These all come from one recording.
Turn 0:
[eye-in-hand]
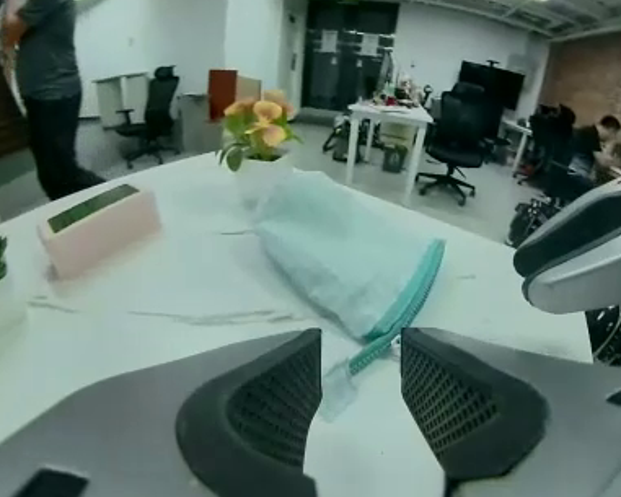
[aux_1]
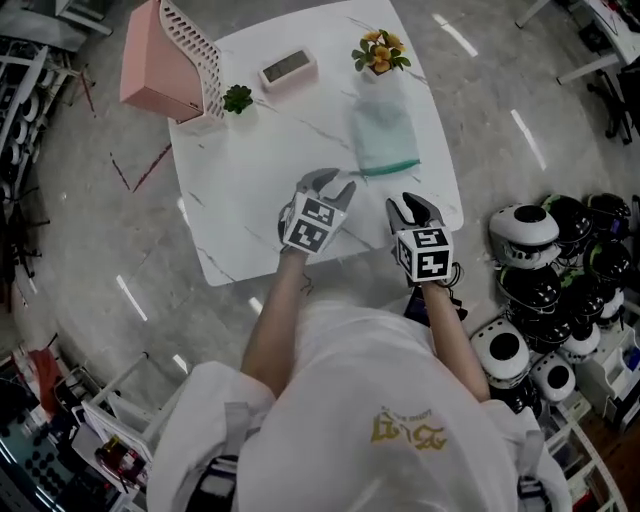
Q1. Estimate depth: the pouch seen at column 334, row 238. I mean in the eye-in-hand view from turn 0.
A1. 23 centimetres.

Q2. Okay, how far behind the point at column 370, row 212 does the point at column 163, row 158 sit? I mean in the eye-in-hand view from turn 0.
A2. 236 centimetres.

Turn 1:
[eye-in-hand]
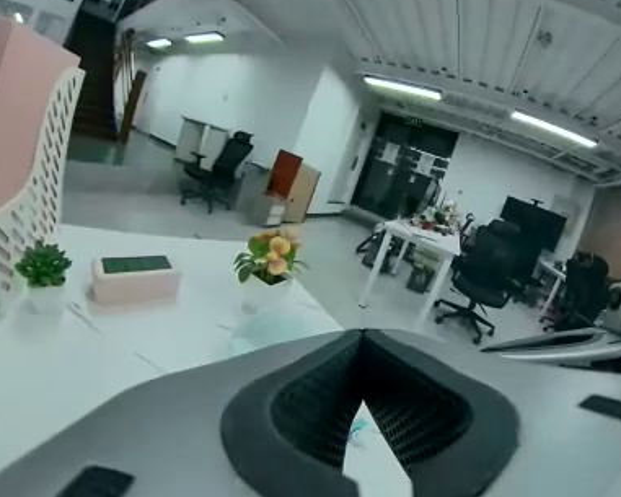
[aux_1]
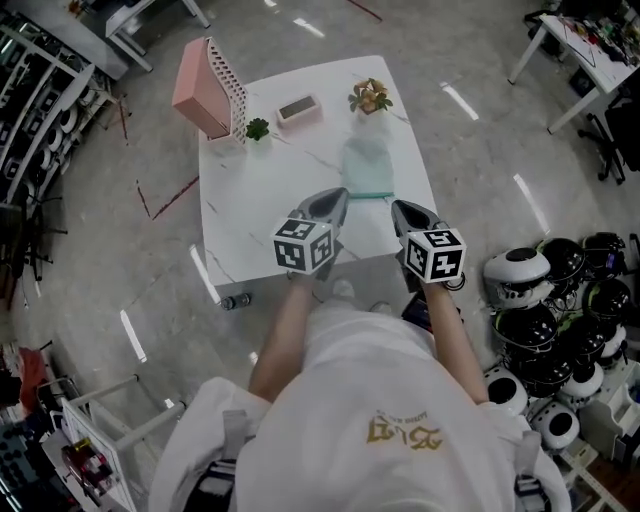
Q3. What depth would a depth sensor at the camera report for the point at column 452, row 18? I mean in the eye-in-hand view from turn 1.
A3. 150 centimetres.

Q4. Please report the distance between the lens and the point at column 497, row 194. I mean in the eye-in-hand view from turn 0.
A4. 221 centimetres.

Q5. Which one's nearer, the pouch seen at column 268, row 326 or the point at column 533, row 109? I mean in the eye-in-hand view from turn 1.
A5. The pouch seen at column 268, row 326.

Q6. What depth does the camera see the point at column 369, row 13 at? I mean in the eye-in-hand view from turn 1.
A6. 199 centimetres.

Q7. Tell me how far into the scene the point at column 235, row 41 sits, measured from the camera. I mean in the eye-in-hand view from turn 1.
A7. 349 centimetres.

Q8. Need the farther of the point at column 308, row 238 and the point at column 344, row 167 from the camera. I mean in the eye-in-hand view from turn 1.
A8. The point at column 344, row 167.

